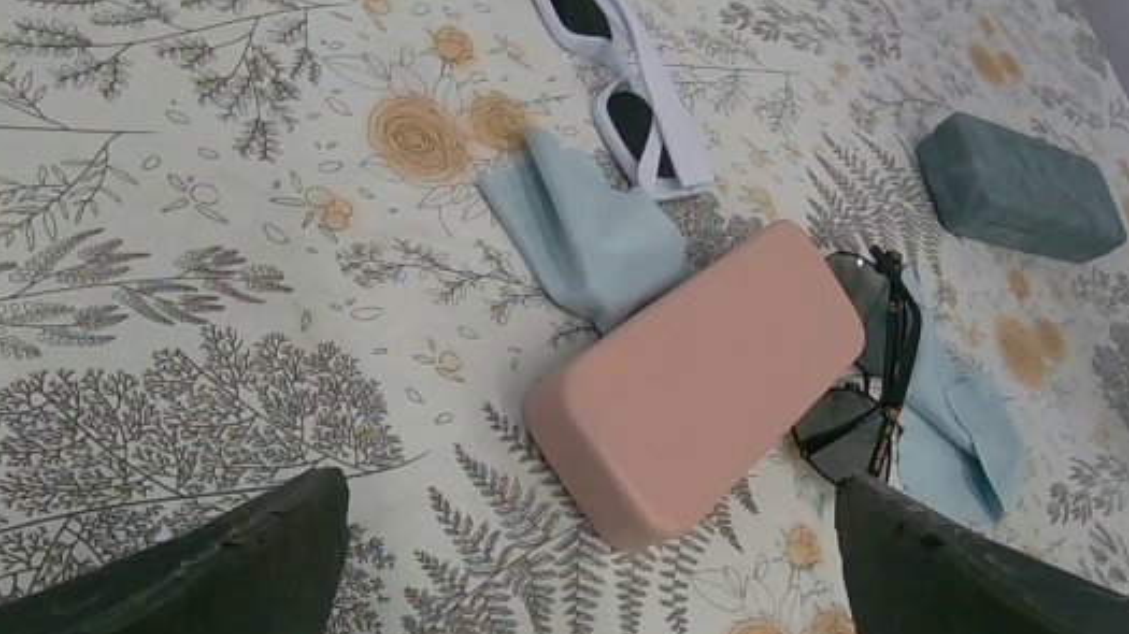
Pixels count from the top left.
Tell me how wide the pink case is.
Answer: 6.8 centimetres.
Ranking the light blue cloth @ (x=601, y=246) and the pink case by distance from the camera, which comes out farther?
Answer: The light blue cloth.
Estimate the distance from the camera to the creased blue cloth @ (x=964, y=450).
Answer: 41.4 centimetres.
